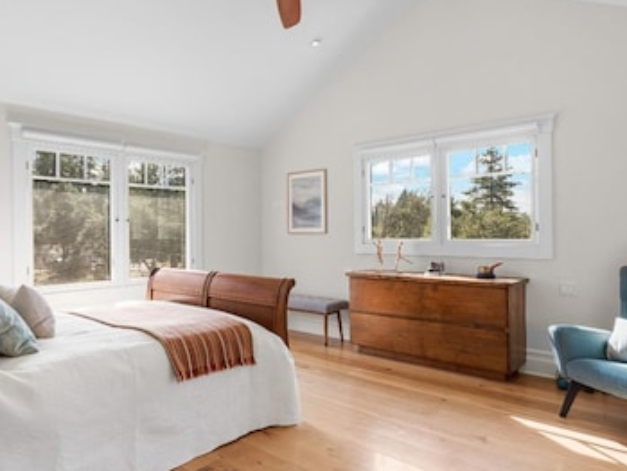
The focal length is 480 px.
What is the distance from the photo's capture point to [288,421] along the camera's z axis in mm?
2808

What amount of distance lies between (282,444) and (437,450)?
0.82 meters

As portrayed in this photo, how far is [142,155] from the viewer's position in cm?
495

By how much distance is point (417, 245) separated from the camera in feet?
15.3

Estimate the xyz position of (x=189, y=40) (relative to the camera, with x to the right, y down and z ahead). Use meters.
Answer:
(-1.06, -1.65, 4.01)

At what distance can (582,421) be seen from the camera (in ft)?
9.65

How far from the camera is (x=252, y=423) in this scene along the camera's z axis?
2716 millimetres

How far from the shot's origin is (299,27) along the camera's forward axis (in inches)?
170

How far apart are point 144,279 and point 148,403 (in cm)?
298

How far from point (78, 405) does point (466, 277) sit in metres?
3.06

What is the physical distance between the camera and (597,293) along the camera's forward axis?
3.72 metres

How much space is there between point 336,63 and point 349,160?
3.37ft

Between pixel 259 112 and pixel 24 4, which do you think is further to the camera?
pixel 259 112

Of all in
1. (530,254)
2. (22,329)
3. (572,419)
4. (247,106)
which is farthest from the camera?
(247,106)

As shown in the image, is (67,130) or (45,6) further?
(67,130)

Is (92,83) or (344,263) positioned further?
(344,263)

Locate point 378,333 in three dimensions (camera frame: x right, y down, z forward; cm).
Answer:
(57, 89, 436)

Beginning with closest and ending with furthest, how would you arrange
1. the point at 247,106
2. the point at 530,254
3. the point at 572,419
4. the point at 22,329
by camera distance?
the point at 22,329 < the point at 572,419 < the point at 530,254 < the point at 247,106

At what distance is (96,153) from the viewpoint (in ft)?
15.1

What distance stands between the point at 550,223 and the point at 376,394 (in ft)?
6.48

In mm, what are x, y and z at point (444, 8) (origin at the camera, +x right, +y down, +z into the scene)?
(1188, -2079, 4440)

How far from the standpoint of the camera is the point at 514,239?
4.14 meters

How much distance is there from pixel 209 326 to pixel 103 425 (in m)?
0.73
